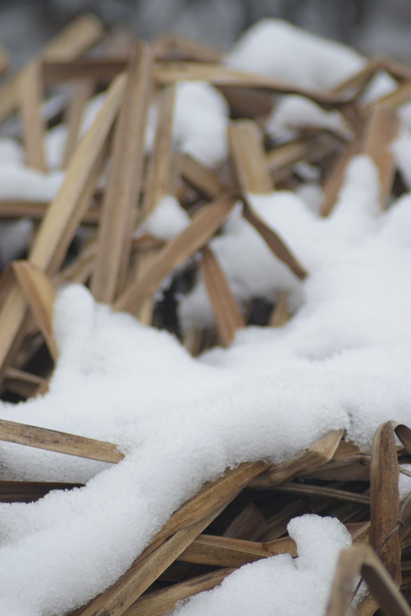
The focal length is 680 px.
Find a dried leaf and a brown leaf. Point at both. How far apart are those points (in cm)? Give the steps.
Dried leaf: pixel (178, 251), depth ≈ 42.9 cm
Brown leaf: pixel (124, 177), depth ≈ 44.0 cm
Offset across the image ≈ 6.0 cm
Depth offset = 44.0 - 42.9 = 1.1 cm
Total distance = √(offset across the image² + depth offset²) = √(6.0² + 1.1²) = 6.1 cm
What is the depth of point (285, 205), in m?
0.476
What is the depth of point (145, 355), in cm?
39.6
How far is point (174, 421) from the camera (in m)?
0.342
